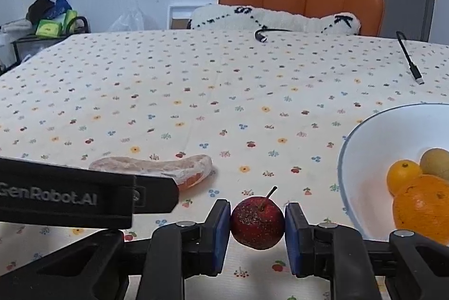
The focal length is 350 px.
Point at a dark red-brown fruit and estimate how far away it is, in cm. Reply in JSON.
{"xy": [256, 217], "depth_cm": 12.5}
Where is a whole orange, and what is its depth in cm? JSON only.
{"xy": [427, 206], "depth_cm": 16.7}
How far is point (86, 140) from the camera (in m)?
0.284
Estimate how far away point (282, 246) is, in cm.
19.3
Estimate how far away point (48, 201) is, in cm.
9.4
